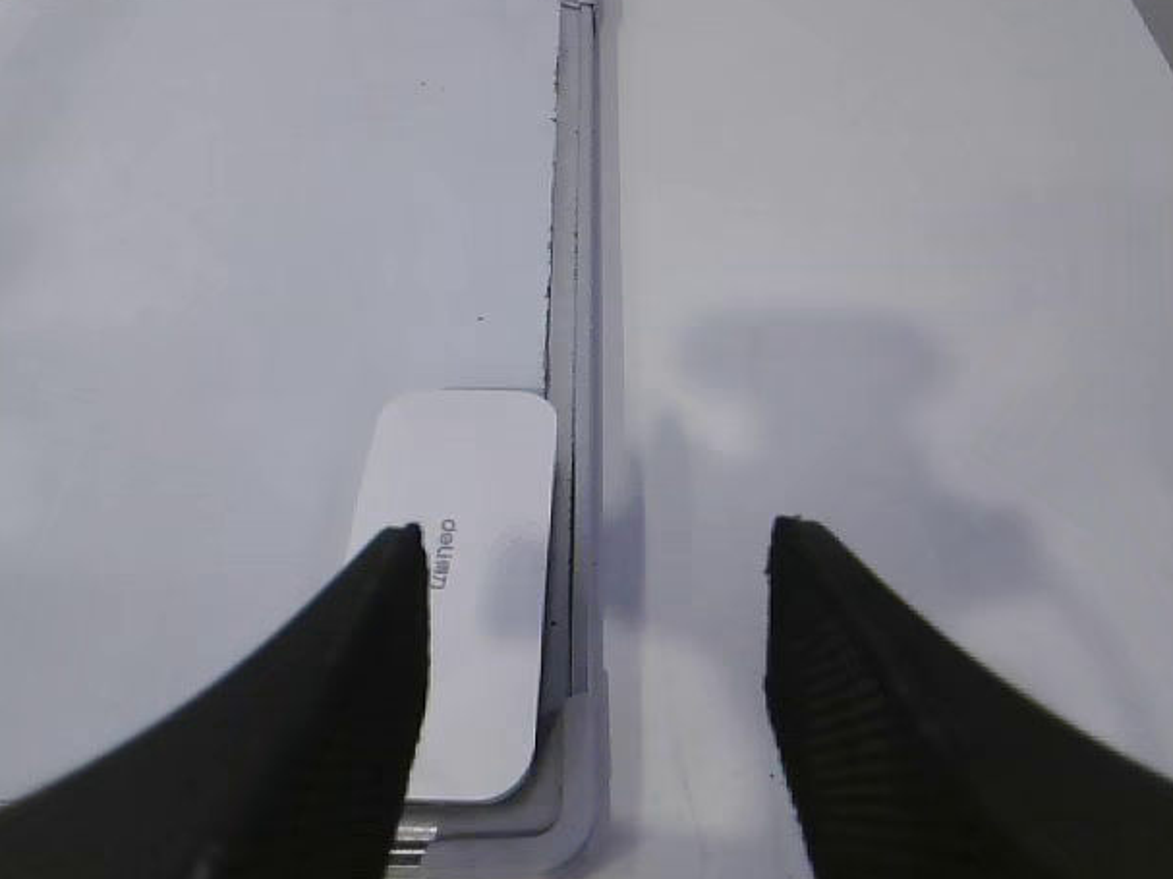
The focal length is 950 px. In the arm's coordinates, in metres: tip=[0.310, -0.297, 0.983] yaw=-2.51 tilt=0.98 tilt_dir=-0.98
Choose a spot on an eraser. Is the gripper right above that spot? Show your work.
Eraser: pixel (464, 557)
Where the gripper would land: (546, 799)
Offset right in the image ≈ -0.026 m
Offset up in the image ≈ 0.064 m
Image right, in the arm's axes = (cos(yaw), sin(yaw)) = (cos(-2.51), sin(-2.51)) = (-0.807, -0.590)
Image up, in the arm's axes = (-sin(yaw), cos(yaw)) = (0.590, -0.807)
Move = offset right × image right + offset up × image up = -0.026 × (-0.807, -0.590) + 0.064 × (0.590, -0.807) = (0.059, -0.036) m
New position = tip + move = (0.310, -0.297) + (0.059, -0.036) = (0.369, -0.333) m
Length of the move = √(0.059² + (-0.036)²) = 0.069 m
Lined up (within 0.02 m)? 0.069 ≥ 0.02, so no
